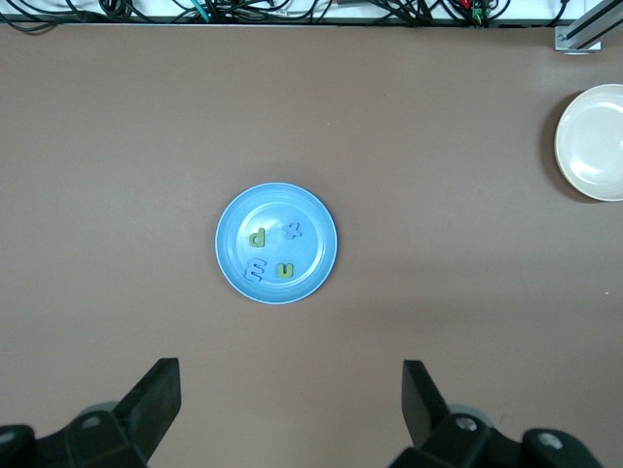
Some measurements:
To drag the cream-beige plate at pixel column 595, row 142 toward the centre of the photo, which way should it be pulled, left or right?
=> left
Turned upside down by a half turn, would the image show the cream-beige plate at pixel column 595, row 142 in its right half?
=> no
